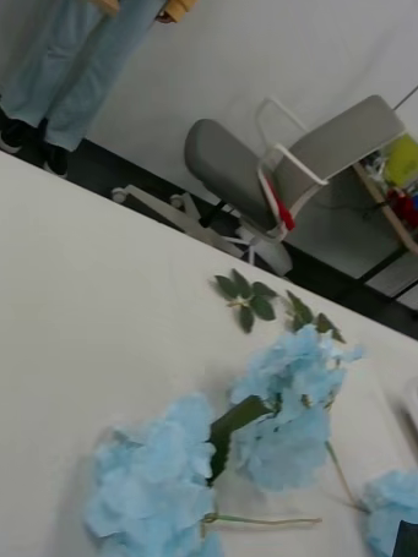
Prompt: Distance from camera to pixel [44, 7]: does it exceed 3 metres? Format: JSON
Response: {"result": false}

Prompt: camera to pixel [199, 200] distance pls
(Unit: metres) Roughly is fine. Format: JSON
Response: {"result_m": 2.6}

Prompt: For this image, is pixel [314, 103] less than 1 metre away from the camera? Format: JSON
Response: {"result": false}

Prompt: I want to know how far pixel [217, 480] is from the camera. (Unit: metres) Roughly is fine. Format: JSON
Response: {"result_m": 0.4}

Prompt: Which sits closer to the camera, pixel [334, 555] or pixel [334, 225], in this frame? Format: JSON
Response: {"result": "pixel [334, 555]"}

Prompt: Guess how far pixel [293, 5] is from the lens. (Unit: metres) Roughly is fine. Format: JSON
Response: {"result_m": 2.0}

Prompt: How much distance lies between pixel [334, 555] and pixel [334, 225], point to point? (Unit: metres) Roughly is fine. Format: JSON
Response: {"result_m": 2.7}

